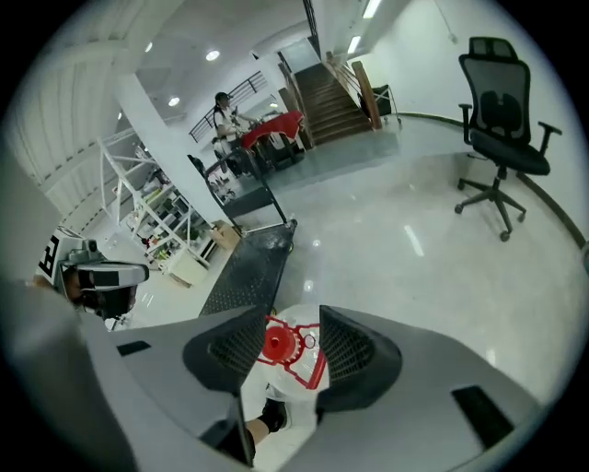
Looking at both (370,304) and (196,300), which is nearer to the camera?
(370,304)

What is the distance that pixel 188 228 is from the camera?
1.445 meters

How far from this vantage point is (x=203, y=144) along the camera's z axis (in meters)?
6.082

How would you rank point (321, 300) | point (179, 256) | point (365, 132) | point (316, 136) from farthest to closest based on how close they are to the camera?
1. point (316, 136)
2. point (365, 132)
3. point (179, 256)
4. point (321, 300)

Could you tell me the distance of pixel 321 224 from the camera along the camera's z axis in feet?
3.918

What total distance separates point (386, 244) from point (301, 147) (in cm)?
257.7

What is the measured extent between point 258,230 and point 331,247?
2.183ft

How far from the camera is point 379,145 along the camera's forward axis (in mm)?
1277

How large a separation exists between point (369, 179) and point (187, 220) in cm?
203.3

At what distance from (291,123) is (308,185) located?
3.664ft

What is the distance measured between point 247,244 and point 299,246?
457mm

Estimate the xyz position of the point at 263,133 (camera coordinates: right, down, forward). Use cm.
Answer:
(-35.9, -138.4, 155.5)

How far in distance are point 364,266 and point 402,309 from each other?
0.309 metres

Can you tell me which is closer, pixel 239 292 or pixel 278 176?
pixel 239 292

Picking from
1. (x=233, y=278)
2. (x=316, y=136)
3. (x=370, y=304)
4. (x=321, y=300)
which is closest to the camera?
(x=370, y=304)

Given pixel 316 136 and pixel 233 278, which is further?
pixel 316 136

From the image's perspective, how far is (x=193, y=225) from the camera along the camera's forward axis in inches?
75.29

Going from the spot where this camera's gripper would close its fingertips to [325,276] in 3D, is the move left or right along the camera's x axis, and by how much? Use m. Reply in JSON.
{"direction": "right", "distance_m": 0.221}

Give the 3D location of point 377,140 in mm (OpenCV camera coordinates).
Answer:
(1134, -1279, 1421)

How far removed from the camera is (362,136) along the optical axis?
5.935ft

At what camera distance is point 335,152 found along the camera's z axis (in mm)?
1658

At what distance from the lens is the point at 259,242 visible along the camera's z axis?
1110mm

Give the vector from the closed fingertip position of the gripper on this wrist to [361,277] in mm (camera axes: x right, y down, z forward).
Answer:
(404, 165, 615)

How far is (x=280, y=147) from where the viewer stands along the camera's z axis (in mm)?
2715

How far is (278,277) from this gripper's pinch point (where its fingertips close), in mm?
700

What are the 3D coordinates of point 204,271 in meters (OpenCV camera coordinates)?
(-1.035, 0.396, 1.492)

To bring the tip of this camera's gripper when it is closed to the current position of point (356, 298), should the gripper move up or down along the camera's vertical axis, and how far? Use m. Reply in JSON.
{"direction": "down", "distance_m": 0.259}
